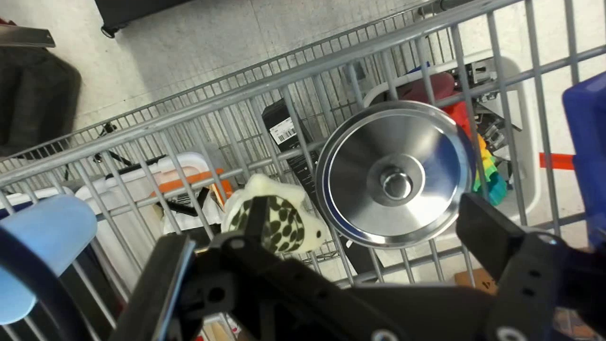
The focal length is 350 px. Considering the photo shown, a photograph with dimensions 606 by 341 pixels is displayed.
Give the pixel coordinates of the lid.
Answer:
[365,156]

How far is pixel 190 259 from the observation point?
0.105m

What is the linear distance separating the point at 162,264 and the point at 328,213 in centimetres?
13.6

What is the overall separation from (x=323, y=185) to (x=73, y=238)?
161 millimetres

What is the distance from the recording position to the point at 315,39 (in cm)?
89.5

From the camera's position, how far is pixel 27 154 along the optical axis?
0.879 m

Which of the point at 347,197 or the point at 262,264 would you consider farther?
the point at 347,197

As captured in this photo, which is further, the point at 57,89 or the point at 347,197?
the point at 57,89

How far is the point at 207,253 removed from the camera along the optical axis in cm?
11.4

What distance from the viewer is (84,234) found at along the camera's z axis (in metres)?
0.231

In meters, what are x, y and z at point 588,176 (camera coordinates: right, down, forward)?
(0.143, 0.003, 0.174)

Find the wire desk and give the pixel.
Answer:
(227,101)

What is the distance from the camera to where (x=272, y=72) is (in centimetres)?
89.1

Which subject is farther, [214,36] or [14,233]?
[214,36]

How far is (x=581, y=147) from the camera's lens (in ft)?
0.554

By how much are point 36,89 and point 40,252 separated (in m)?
0.868

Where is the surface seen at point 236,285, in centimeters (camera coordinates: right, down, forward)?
(-2.2, 3.8, 11.6)

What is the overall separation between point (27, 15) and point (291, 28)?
2.179 feet

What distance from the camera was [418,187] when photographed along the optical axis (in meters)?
0.204
